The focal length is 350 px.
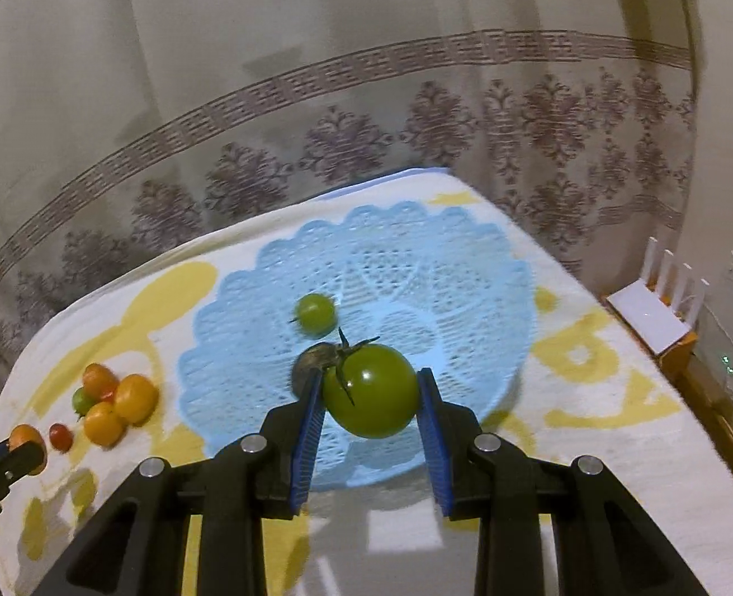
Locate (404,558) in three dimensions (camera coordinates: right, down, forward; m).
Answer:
(0.017, 0.119, 0.124)

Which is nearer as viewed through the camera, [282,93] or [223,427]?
[223,427]

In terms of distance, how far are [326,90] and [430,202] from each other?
0.761ft

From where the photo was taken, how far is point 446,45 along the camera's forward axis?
1.303 ft

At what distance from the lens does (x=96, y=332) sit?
0.352m

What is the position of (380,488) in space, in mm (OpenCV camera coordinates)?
(7, 96, 155)

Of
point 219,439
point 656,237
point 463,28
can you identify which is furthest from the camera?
point 656,237

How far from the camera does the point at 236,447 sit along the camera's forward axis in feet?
0.245

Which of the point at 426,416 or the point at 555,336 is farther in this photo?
the point at 555,336

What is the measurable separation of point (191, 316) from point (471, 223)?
0.282 meters

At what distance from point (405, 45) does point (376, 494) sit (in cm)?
51.6

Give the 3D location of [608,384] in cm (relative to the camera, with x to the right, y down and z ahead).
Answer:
(13.9, 5.0, 15.8)

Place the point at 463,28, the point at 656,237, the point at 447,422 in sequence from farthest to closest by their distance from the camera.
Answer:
the point at 656,237, the point at 463,28, the point at 447,422

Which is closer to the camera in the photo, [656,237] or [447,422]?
[447,422]

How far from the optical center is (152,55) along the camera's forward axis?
316mm

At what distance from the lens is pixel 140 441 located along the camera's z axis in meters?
0.218

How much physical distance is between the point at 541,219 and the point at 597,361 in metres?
0.423

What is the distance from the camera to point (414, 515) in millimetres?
140

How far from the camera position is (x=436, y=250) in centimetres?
24.5

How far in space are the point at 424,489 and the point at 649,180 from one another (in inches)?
35.24

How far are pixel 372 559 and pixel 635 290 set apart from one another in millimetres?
951

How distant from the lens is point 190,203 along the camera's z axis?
47.7cm

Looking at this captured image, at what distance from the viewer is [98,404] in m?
0.215
